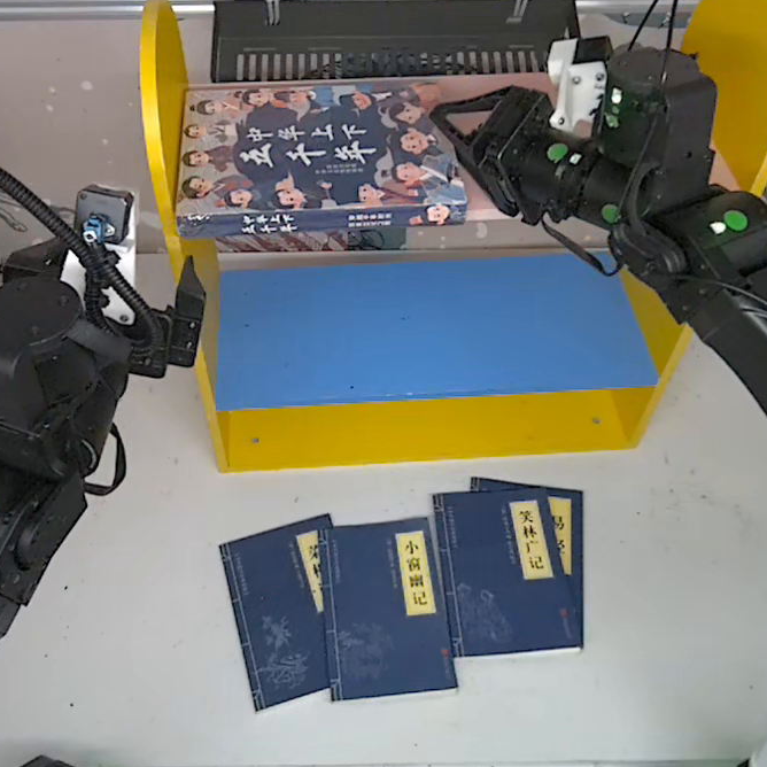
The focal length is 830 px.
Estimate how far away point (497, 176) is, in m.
0.634
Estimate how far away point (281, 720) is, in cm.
82.0
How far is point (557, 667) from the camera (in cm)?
84.9
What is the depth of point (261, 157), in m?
0.707
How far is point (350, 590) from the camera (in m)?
0.888
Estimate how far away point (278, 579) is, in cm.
91.4
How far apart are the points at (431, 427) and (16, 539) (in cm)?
64.7
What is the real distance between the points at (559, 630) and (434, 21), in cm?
67.6
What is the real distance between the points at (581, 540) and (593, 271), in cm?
42.0
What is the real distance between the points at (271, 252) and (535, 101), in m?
0.690
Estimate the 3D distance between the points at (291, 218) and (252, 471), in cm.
41.5
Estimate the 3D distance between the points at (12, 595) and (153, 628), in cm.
45.7
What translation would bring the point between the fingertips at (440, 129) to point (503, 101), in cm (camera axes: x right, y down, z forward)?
3.9, -0.3, -7.6
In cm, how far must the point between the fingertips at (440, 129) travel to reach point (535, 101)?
11.3
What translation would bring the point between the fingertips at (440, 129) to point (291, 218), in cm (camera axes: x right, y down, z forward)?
-12.4, 8.2, -4.3
